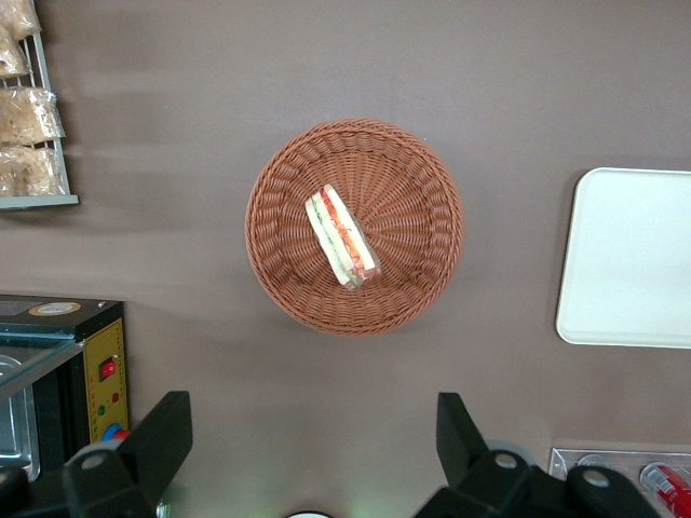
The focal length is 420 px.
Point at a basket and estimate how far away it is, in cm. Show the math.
Pixel: (396, 188)
Endpoints: (245, 227), (463, 227)
Size in pixels = 463 - 245 = 218 px
Real size ~ 29.2 cm
Distance from the camera = focal length * real size / size in pixels = 420 * 29.2 / 218 = 56.3 cm
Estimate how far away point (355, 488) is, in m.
0.705
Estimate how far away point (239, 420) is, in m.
0.683
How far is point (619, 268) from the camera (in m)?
0.623
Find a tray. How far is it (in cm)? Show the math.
Pixel: (624, 296)
Endpoints: (623, 344), (629, 169)
Size in pixels = sqrt((629 - 623)**2 + (344 - 169)**2) = 175 px
Real size ~ 26.5 cm
Distance from the camera = focal length * real size / size in pixels = 420 * 26.5 / 175 = 63.6 cm
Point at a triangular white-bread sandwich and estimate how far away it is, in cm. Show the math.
Pixel: (353, 261)
Endpoints: (322, 247), (359, 226)
Size in pixels = sqrt((359 - 322)**2 + (247 - 226)**2) = 43 px
Real size ~ 5.3 cm
Distance from the camera = focal length * real size / size in pixels = 420 * 5.3 / 43 = 51.8 cm
